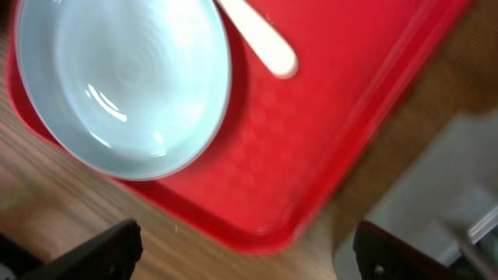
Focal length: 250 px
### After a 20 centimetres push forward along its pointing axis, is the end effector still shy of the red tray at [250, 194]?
no

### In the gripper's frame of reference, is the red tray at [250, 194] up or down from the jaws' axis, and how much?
down by 6.8 centimetres

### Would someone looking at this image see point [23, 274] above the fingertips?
no

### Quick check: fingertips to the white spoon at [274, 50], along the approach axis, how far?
about 12.5 centimetres

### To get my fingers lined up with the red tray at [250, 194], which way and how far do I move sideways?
right by 0.3 centimetres

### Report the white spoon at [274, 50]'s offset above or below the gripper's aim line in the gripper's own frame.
up by 5.3 centimetres

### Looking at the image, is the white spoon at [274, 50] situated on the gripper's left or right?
right

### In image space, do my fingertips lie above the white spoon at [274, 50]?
no

